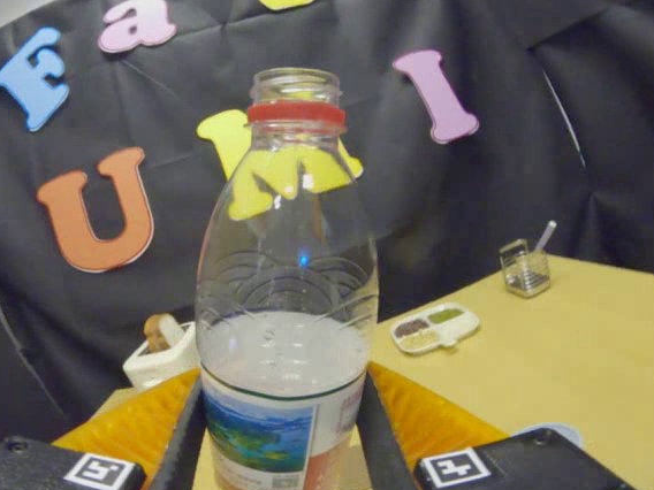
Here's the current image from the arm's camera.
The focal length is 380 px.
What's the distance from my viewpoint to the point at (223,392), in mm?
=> In camera coordinates, the point at (223,392) has a depth of 107 millimetres.
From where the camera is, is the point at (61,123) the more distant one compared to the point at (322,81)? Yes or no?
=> yes
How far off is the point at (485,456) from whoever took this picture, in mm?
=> Along the camera's viewing axis, the point at (485,456) is 75 millimetres out.
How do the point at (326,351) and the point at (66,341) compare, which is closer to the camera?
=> Between the point at (326,351) and the point at (66,341), the one closer to the camera is the point at (326,351).
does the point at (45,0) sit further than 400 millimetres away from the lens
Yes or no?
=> yes
